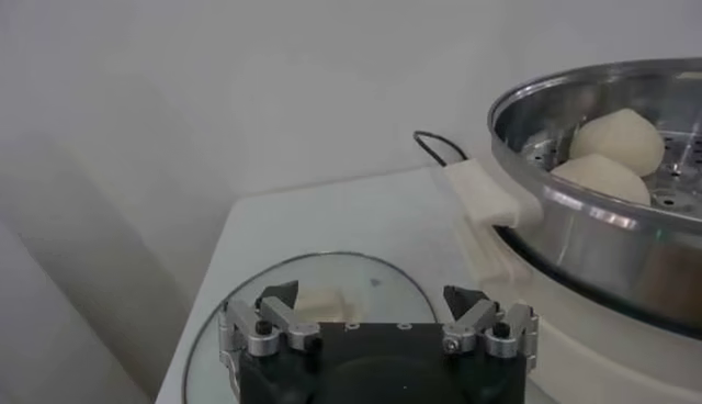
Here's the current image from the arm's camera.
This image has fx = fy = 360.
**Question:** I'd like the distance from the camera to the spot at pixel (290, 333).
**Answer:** around 15.4 cm

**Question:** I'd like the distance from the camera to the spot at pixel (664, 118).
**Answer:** around 36.1 cm

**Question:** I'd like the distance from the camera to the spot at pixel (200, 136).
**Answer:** around 61.6 cm

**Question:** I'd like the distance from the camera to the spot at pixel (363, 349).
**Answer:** around 15.1 cm

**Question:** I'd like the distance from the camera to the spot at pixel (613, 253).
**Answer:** around 20.2 cm

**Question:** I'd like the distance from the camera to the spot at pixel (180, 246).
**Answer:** around 72.6 cm

